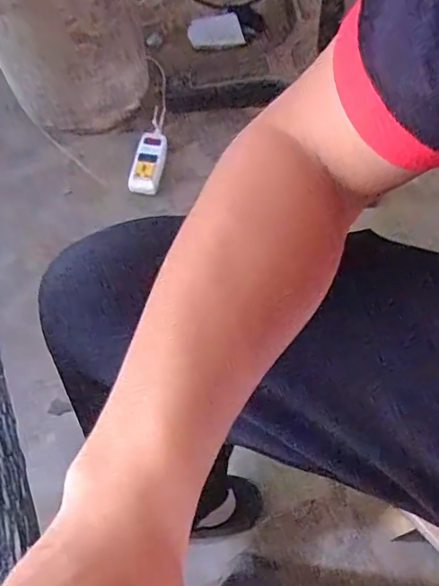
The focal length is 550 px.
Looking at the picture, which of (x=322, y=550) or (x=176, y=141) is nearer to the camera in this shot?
(x=322, y=550)

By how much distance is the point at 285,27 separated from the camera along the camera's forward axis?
1.147m

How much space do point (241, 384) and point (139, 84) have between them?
37.66 inches

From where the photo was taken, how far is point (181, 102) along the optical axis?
3.731ft

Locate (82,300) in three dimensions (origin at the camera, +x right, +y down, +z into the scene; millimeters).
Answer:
(-95, 8, 395)

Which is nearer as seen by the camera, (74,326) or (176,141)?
(74,326)

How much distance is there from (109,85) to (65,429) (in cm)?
61.2

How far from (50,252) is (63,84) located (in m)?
0.281

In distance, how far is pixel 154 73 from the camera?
115.2 centimetres

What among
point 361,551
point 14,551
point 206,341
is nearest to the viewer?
point 206,341

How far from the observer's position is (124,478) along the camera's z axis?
0.207m

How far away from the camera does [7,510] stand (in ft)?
1.892

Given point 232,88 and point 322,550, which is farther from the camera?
point 232,88

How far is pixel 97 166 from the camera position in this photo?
1127 millimetres

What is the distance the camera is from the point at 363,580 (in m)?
0.700

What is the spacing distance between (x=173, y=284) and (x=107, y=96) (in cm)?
90.0

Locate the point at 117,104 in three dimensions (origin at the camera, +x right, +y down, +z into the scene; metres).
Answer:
(-0.186, -0.338, 1.114)

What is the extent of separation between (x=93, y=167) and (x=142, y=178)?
0.366ft

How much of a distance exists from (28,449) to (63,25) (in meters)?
0.705

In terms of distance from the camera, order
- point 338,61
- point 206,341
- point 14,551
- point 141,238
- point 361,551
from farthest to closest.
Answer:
point 361,551
point 14,551
point 141,238
point 338,61
point 206,341

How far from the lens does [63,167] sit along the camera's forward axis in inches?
43.41

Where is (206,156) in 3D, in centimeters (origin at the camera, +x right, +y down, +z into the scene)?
(-2.1, -25.6, 114.5)

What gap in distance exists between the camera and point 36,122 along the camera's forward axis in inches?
42.67
